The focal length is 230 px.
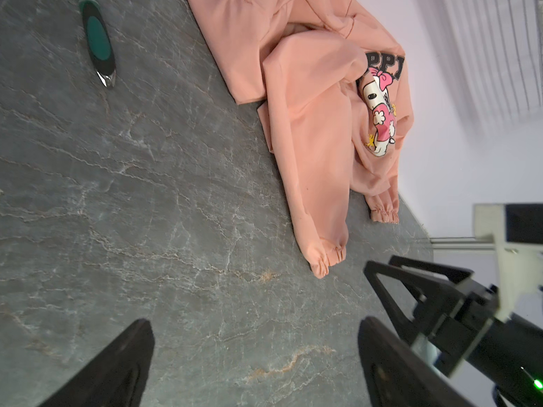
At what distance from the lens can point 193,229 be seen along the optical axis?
0.238 metres

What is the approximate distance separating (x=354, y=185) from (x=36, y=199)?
43.9 centimetres

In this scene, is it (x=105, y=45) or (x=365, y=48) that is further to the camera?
(x=365, y=48)

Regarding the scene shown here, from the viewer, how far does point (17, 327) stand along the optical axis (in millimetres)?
141

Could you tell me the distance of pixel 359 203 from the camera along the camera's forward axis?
0.502 meters

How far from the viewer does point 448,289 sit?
0.694 ft

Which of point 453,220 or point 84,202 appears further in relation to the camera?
point 453,220

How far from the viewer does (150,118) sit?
0.720ft

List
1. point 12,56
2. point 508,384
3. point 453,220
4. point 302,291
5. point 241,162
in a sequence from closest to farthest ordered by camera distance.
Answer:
point 12,56 < point 508,384 < point 241,162 < point 302,291 < point 453,220

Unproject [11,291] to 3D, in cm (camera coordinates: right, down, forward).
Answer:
(-17.2, 5.5, 14.1)

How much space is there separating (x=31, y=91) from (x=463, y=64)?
587 mm

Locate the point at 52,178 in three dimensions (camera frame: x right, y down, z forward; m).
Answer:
(-0.165, -0.017, 0.162)

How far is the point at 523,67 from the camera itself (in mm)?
412

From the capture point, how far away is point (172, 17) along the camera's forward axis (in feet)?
0.819

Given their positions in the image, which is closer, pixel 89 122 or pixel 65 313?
pixel 65 313

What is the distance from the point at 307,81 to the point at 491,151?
1.595 feet

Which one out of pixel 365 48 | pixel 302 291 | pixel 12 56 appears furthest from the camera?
pixel 365 48

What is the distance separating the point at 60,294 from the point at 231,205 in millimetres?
168

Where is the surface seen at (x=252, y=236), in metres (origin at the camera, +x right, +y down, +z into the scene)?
(-0.025, 0.038, 0.292)

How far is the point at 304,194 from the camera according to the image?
0.345 metres

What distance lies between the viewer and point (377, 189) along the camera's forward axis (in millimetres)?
491

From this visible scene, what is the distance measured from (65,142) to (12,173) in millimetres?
39

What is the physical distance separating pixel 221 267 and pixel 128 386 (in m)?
0.183
